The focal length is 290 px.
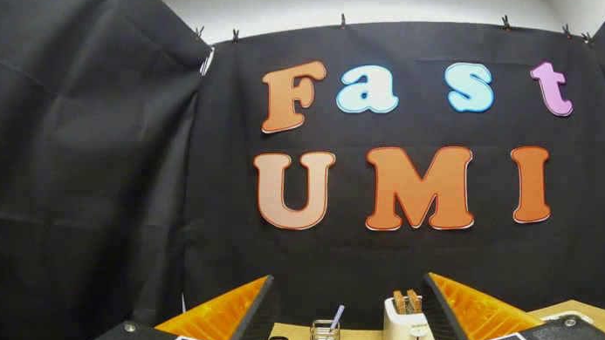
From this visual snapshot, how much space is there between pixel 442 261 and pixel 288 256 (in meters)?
0.47

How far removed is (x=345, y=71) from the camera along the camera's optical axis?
103.8 cm

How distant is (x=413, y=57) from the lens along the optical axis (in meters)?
0.98

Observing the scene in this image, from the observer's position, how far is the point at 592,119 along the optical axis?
67.7cm

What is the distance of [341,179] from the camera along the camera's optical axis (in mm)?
882

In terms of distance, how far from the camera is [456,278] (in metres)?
0.70

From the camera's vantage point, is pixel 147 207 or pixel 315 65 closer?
pixel 147 207

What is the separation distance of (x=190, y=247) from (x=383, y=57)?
1100mm

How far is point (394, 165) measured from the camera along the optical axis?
84.0 centimetres

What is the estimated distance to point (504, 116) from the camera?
0.79 m

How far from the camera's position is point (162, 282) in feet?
2.73

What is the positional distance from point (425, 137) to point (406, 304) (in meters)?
0.58

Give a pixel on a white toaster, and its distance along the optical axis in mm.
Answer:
(411, 336), 454 mm

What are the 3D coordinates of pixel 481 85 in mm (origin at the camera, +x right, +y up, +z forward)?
(640, 354, 851)

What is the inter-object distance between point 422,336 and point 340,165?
0.62 m

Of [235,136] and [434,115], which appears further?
[235,136]

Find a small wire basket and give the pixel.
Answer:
(326, 337)

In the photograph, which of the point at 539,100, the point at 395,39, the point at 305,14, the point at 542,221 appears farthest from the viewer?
the point at 305,14

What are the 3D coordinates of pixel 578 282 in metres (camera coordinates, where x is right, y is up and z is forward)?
(0.908, -0.478, 0.550)
